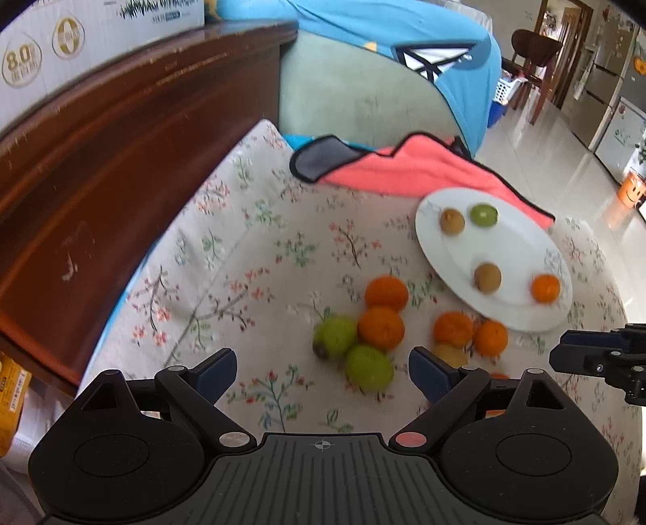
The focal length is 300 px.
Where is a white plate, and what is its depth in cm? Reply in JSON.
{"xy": [517, 245], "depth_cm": 30.7}
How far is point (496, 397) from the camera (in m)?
0.08
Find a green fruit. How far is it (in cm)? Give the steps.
Pixel: (368, 369)
Edge pixels: (356, 385), (381, 352)
Apparent size = sqrt((381 - 356)**2 + (385 - 352)**2) = 41 px
Real size ~ 2.8 cm
Distance = focal length * real size / apparent size = 300 * 2.8 / 41 = 20.5 cm
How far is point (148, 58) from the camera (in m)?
0.13
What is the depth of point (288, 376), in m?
0.20
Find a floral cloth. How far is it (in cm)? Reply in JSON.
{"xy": [265, 254], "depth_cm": 26.8}
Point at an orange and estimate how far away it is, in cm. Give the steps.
Pixel: (380, 327)
Edge pixels: (359, 318), (403, 336)
Apparent size = sqrt((403 - 359)**2 + (336 - 318)**2) = 48 px
Real size ~ 3.5 cm
Distance = focal length * real size / apparent size = 300 * 3.5 / 48 = 21.9 cm
